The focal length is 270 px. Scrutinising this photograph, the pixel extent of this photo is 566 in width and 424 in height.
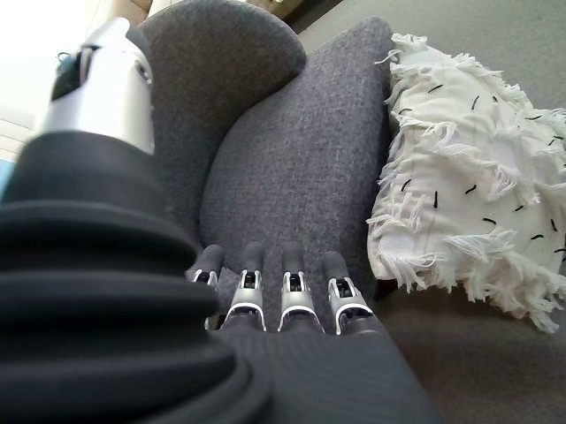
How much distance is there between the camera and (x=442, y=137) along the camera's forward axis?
411mm

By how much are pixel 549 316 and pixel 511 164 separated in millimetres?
316

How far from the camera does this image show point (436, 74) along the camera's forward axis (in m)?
0.453

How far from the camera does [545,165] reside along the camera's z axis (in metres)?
0.419

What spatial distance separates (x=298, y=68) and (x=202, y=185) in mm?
484

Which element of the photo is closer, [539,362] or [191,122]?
[539,362]

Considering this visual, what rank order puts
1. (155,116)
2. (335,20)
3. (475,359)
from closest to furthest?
(475,359) → (155,116) → (335,20)

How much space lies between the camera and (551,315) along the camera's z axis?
492 millimetres

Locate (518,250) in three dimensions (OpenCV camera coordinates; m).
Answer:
(0.363, 0.080, 0.396)

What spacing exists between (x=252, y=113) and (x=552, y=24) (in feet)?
2.441

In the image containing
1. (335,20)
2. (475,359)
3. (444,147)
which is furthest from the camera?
(335,20)

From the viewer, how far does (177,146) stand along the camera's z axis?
2.981 feet

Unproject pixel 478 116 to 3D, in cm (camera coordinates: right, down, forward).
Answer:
(32.0, -11.6, 41.5)

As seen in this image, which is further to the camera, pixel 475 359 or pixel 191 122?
pixel 191 122

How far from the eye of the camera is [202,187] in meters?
0.946

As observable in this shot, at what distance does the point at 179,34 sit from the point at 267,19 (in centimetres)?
23.3

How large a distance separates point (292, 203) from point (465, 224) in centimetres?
26.7

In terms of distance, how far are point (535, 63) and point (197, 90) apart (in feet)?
2.777

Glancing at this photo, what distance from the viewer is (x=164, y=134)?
0.890 meters

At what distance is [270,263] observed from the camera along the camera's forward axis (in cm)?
53.1

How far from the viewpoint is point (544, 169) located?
0.417 meters

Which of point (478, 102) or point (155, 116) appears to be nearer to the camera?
point (478, 102)

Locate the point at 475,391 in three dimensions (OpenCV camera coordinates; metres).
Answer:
(0.423, 0.393, 0.553)
